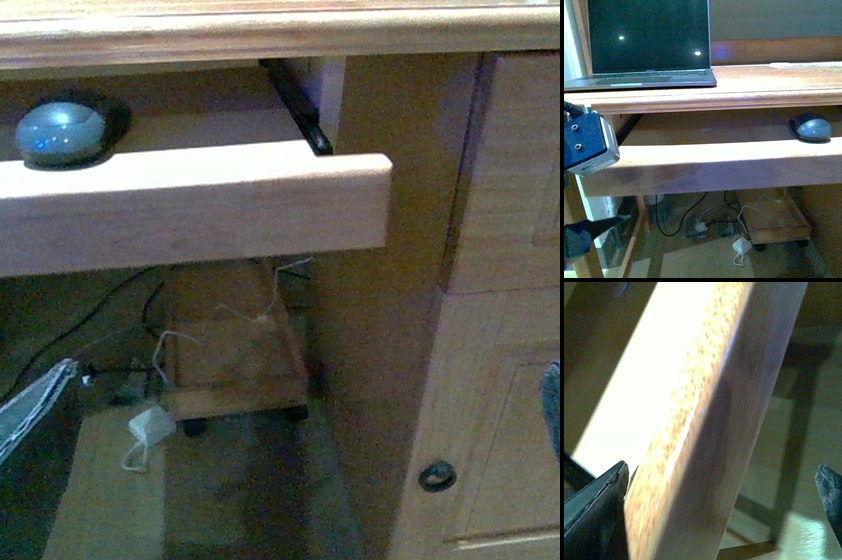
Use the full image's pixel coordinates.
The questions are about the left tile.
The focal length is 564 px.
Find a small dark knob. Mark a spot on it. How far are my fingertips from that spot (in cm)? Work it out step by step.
Where the fingertips would meet: at (305, 382), depth ≈ 10.0 cm
Small dark knob: at (437, 477), depth ≈ 60.6 cm
Forward = object depth - fingertip depth = 60.6 - 10.0 = 50.6 cm
Right of the fingertips ≈ 18.4 cm
Down from the fingertips ≈ 21.7 cm
Distance = sqrt(forward^2 + right^2 + down^2) = sqrt(50.6^2 + 18.4^2 + 21.7^2) = 58.1 cm
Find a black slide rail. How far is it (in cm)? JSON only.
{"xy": [298, 102], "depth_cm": 37.6}
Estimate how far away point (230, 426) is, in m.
1.037
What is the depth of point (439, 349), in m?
0.510
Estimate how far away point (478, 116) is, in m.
0.399
